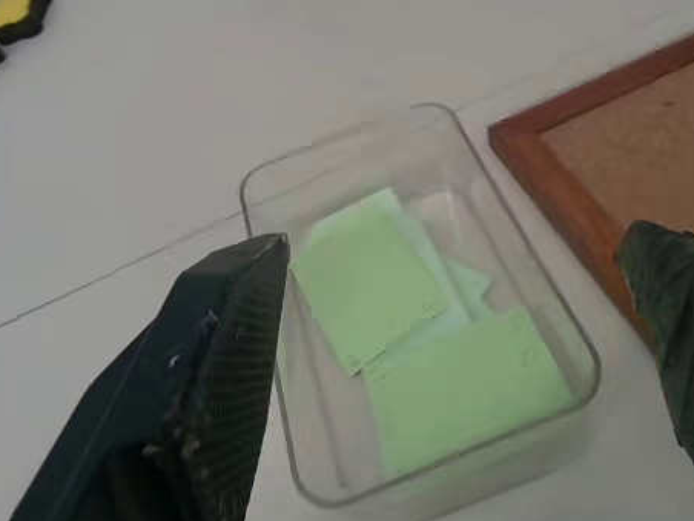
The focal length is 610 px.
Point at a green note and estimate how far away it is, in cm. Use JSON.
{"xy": [487, 380], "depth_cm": 22.7}
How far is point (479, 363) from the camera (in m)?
0.23
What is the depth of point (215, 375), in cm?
6.8
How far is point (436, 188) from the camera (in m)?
0.32
